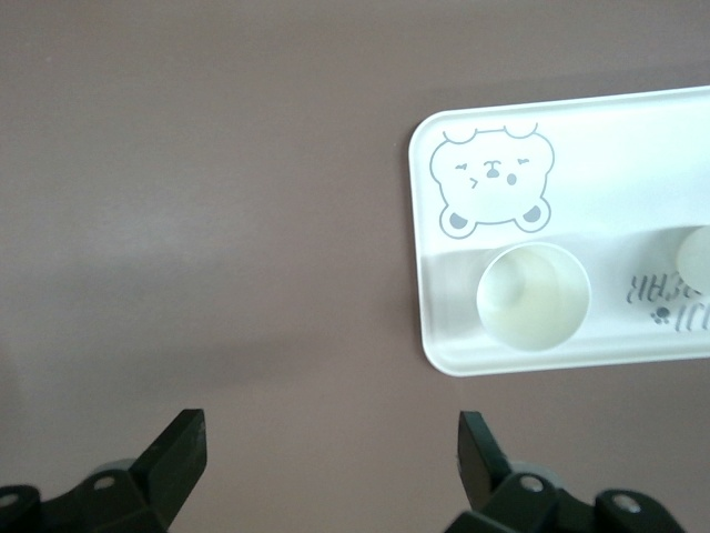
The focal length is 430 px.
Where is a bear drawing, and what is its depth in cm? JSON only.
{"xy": [492, 172], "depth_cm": 35.8}
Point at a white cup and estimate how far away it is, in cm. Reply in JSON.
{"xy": [534, 294], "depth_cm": 37.0}
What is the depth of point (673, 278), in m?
0.364
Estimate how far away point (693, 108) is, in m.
0.347
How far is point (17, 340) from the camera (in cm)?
39.5
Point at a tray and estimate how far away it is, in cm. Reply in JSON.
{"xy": [602, 178], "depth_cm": 35.6}
